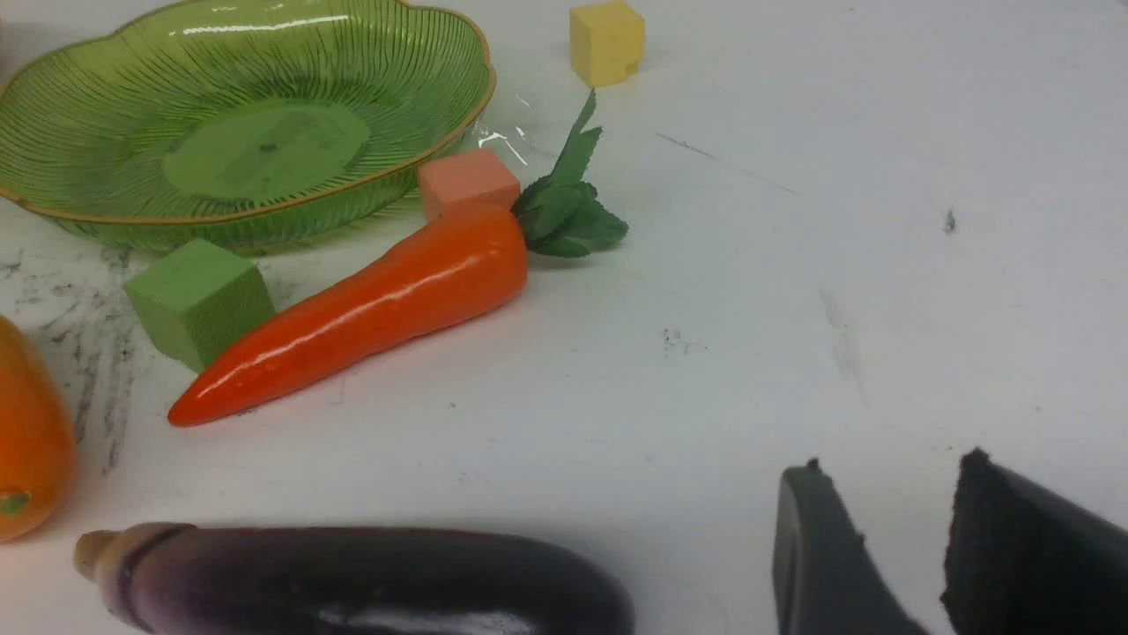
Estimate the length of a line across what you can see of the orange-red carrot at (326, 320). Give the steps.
True span ≈ 12.7 cm
Opposite edges: (204, 371), (524, 239)
Span in pixels = √((524 - 204)² + (371 - 239)²) = 346 px
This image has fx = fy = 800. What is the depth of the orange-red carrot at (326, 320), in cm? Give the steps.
Distance = focal length · true span / span in pixels = 800 · 12.7 / 346 = 29.4 cm
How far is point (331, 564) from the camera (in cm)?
21.0
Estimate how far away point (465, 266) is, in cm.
30.7
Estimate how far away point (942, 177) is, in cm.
39.1
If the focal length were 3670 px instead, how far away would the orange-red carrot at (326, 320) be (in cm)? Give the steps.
Distance = focal length · true span / span in pixels = 3670 · 12.7 / 346 = 134.7 cm
